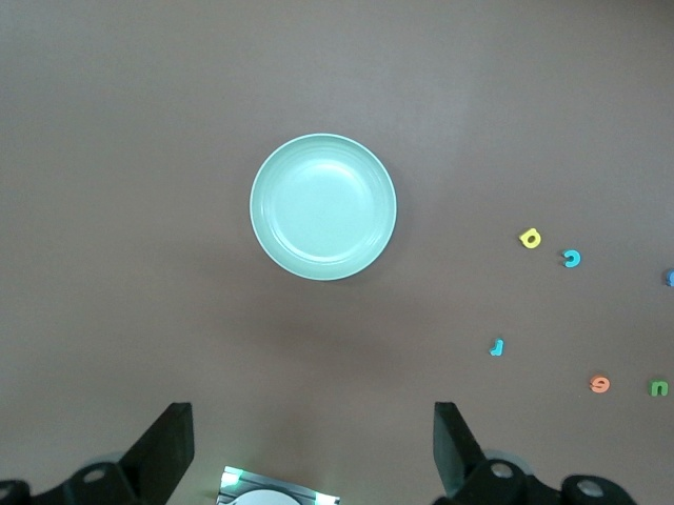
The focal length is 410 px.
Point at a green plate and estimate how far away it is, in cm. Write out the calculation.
Location: (323, 194)
Opposite edges: (322, 134), (322, 280)
Size in pixels = 280 - 134 = 146 px
Actual size ~ 19.7 cm
Distance = focal length * actual size / size in pixels = 410 * 19.7 / 146 = 55.3 cm
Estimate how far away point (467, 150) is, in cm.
55.4
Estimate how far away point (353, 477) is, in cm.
66.1
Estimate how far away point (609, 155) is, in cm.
54.9
